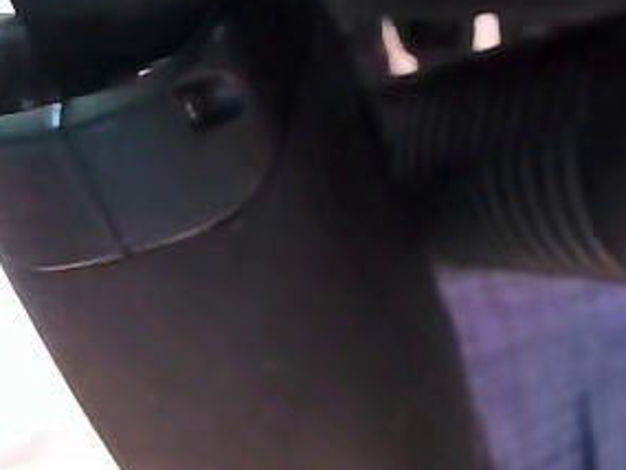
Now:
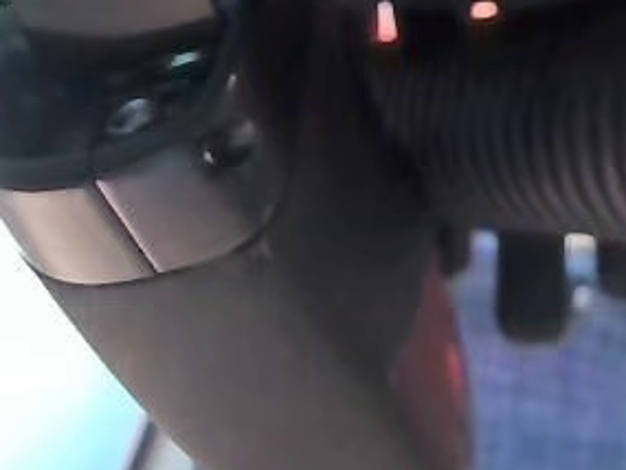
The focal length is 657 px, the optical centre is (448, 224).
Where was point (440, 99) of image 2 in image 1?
moved
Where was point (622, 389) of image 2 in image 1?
out of view
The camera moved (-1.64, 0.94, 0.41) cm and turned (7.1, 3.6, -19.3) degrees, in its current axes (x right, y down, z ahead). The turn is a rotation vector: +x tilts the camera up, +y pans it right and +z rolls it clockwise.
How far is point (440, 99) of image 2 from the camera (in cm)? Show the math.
In image 1: it moved, so can't triangulate
Depth ~ 6.9 cm
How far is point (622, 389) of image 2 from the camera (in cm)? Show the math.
In image 1: out of view, so can't triangulate
Depth ~ 25.8 cm
